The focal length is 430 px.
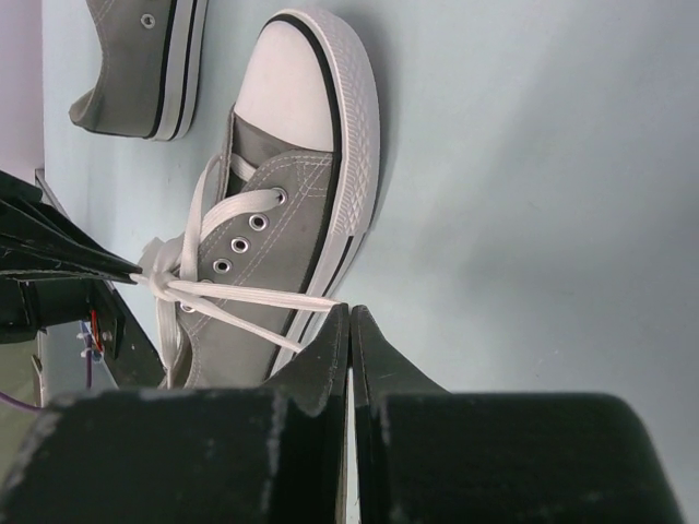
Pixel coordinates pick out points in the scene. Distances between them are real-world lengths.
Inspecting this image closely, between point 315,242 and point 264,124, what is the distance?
0.061 m

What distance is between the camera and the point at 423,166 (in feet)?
0.648

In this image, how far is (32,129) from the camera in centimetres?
67.1

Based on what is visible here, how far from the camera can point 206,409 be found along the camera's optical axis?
0.034m

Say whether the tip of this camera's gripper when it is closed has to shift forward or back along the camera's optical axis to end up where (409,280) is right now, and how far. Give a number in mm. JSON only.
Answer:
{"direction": "forward", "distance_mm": 62}

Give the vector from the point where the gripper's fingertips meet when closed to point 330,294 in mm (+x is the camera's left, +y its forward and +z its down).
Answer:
(12, 96, 0)

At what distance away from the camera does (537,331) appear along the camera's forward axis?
17.0cm

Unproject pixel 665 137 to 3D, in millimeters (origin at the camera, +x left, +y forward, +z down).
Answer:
(-99, 135, -41)

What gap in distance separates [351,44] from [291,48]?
0.027m

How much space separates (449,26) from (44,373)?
1040 millimetres

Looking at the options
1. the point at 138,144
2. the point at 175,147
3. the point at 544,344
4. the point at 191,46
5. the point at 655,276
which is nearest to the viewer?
the point at 655,276

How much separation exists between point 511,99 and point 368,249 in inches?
3.88

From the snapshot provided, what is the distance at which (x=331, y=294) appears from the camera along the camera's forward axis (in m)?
0.248

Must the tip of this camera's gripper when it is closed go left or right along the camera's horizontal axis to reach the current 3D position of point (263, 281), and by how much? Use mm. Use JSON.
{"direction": "left", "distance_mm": 47}

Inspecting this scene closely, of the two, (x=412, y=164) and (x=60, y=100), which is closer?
(x=412, y=164)

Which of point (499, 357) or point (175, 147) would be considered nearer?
point (499, 357)

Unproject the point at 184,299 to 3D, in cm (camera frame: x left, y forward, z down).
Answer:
(8.7, 21.8, 1.8)

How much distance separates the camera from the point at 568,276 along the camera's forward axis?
6.30 inches

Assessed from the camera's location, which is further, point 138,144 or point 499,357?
point 138,144

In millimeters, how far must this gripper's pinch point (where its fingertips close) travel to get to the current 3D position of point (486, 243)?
70

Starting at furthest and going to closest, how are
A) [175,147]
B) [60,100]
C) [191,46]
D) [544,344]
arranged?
[60,100] > [175,147] > [191,46] > [544,344]

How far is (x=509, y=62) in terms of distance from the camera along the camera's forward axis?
0.165m

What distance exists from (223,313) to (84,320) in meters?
0.431

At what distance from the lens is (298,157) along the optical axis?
0.638ft

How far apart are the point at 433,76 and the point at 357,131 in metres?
0.041

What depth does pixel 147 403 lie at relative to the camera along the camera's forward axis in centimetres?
3.4

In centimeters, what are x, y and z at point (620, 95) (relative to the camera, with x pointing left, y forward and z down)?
(-8.9, 14.1, -5.7)
